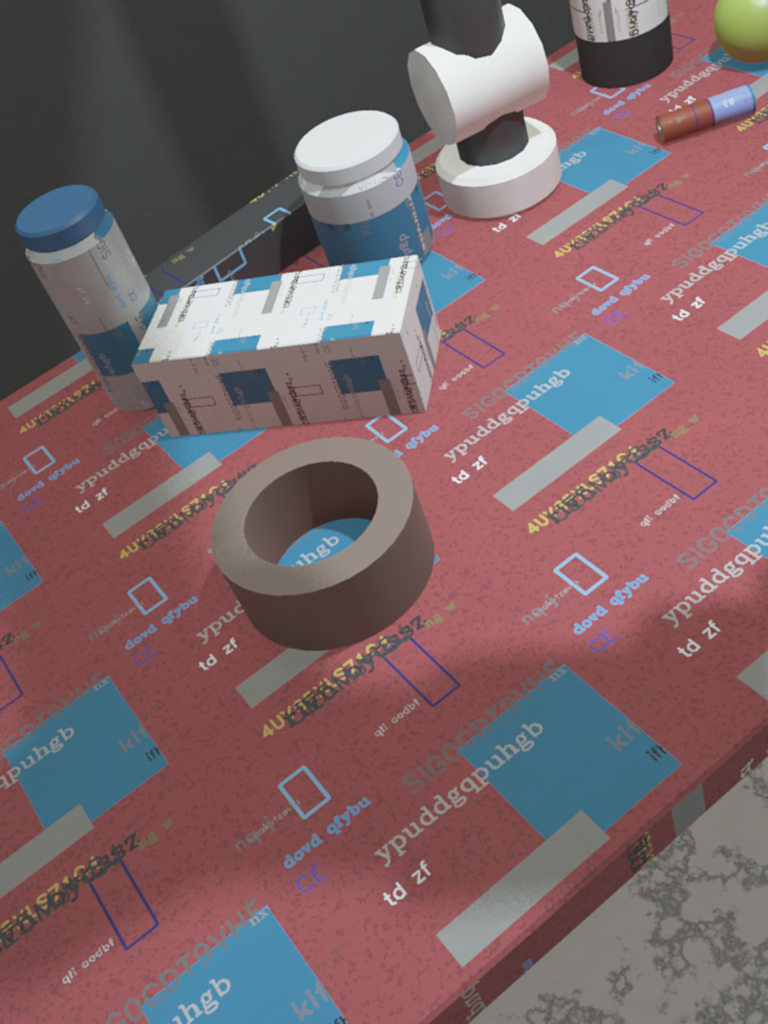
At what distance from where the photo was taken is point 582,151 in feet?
2.859

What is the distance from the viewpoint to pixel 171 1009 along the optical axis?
0.489 metres

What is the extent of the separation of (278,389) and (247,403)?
2.6cm

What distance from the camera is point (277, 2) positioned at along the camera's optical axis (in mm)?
1133

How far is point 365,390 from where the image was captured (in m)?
0.706

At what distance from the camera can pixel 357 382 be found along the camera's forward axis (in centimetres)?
70.2

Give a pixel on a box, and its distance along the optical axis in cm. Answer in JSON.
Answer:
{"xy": [292, 348], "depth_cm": 69.0}

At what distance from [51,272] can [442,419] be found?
10.28 inches

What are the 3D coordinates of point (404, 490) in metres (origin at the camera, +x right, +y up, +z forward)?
(0.011, 0.011, 0.599)

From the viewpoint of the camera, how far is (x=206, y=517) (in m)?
0.701

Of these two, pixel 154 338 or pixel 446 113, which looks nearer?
pixel 154 338

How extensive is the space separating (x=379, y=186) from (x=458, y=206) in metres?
0.097

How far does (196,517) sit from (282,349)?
0.117 meters

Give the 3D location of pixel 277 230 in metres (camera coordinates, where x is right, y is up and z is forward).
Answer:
(-0.080, 0.212, 0.852)

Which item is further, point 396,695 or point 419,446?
point 419,446

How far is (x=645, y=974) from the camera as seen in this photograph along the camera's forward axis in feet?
4.073

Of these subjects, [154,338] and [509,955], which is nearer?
[509,955]

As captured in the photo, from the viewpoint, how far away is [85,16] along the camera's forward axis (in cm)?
103.5
